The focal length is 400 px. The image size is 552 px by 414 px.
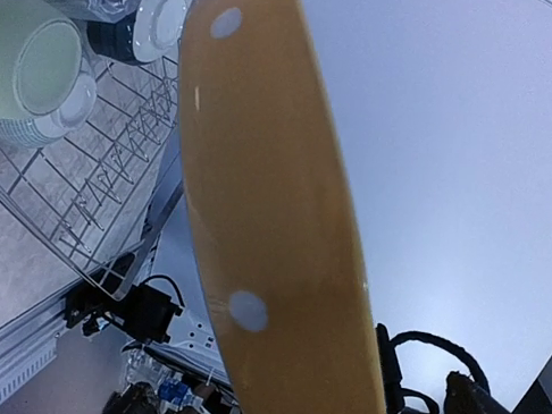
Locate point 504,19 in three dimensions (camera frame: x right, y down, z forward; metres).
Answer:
(0.419, -0.348, 0.601)

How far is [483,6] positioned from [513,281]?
1.781ft

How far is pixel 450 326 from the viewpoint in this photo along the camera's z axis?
2.455ft

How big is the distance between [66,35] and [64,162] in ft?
0.887

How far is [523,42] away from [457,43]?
135 millimetres

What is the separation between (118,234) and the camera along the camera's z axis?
0.643 metres

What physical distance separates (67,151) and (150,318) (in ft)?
0.943

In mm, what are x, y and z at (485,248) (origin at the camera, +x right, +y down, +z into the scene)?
(404, 82, 702)

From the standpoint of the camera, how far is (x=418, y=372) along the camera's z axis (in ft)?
2.599

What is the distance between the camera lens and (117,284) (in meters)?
0.639

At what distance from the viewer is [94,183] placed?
1.658 feet

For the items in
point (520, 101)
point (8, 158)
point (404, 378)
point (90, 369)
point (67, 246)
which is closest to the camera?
point (8, 158)

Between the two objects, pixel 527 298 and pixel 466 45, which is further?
pixel 527 298

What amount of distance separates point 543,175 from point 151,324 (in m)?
0.744

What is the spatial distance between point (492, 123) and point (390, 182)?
22.4cm

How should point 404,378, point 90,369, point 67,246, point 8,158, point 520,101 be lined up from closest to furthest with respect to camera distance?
point 8,158 → point 67,246 → point 520,101 → point 90,369 → point 404,378

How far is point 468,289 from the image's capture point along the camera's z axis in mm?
726

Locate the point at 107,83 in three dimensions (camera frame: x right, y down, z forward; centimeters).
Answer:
(-20.2, -14.6, 43.4)

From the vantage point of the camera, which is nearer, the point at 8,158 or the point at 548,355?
the point at 8,158

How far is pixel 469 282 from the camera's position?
28.44 inches

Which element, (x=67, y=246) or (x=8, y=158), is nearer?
(x=8, y=158)

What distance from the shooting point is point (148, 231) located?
2.486 feet

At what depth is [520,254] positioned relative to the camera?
68.9cm
